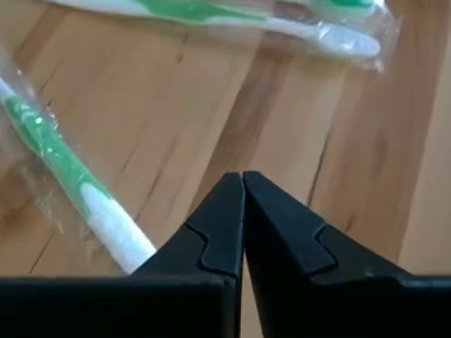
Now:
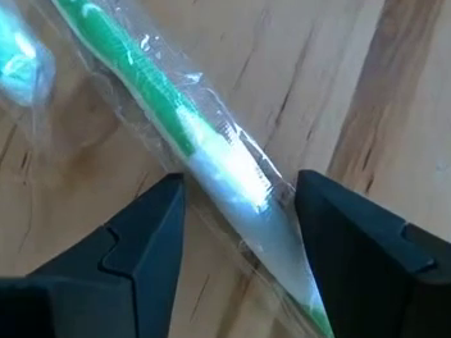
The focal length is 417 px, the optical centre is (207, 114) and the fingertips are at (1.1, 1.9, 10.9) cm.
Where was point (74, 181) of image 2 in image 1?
[3, 233]
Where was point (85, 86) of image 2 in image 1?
[13, 169]
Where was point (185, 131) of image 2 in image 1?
[90, 199]
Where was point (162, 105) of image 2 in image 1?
[75, 181]
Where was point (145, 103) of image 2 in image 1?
[61, 180]
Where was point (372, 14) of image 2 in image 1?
[220, 122]
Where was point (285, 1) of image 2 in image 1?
[161, 112]
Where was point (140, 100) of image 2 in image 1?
[58, 178]
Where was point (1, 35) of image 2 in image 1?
out of view
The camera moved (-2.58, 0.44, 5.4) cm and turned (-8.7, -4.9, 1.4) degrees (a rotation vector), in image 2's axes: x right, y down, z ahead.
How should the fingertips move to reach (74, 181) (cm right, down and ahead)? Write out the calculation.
In image 1: (3, 233)
Lens distortion: small, but the parallax is too slight for a reliable depth
Estimated depth ≈ 10.4 cm
Right of the camera = (x - centre x) * depth / focal length = (74 - 207) * 10.4 / 417 = -3.3 cm
Down from the camera = (y - centre y) * depth / focal length = (181 - 114) * 10.4 / 417 = 1.7 cm
From the fingertips = (right, down, depth) - fingertips = (-3.3, 1.7, 10.4) - (1.1, 1.9, 10.9) = (-4.4, -0.2, -0.5) cm
Between the fingers? maybe
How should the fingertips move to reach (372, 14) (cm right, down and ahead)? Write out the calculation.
In image 1: (220, 122)
Lens distortion: small
Without the rotation = (220, 122) rotated by (8.7, 4.9, -1.4) degrees = (256, 57)
Disparity in x = 256 - 372 = -116 px
Pixels from centre = 256 - 207 = 49 px
Depth = (focal length * move right - pixels from centre * move ahead) / disparity = (417 * (-2.58) - 49 * 5.4) / (-116) = (-1075.86 - 264.6) / (-116) = -1340.46 / (-116) = 11.6 cm
Right of the camera = (x - centre x) * depth / focal length = (372 - 207) * 11.6 / 417 = 4.6 cm
Down from the camera = (y - centre y) * depth / focal length = (14 - 114) * 11.6 / 417 = -2.8 cm
From the fingertips = (right, down, depth) - fingertips = (4.6, -2.8, 11.6) - (1.1, 1.9, 10.9) = (3.5, -4.7, 0.7) cm
Between the fingers? no
